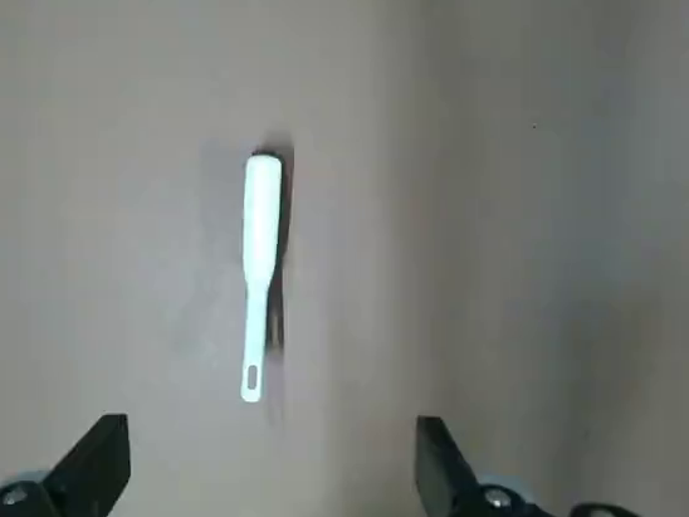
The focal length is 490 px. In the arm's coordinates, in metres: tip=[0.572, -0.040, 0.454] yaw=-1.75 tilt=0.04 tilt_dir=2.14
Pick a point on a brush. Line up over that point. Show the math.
Brush: pixel (260, 261)
Where the gripper would land: (312, 249)
Gap right in the picture ≈ -0.059 m
Gap up in the picture ≈ -0.008 m
Picture right, in the arm's axes = (cos(yaw), sin(yaw)) = (cos(-1.75), sin(-1.75)) = (-0.178, -0.984)
Picture up, in the arm's axes = (-sin(yaw), cos(yaw)) = (0.984, -0.178)
Move = gap right × picture right + gap up × picture up = -0.059 × (-0.178, -0.984) + (-0.008) × (0.984, -0.178) = (0.003, 0.059) m
New position = tip + move = (0.572, -0.040) + (0.003, 0.059) = (0.575, 0.019) m
Distance to move = √(0.003² + 0.059²) = 0.059 m
Already lined up (within 0.02 m)? 0.059 ≥ 0.02, so no
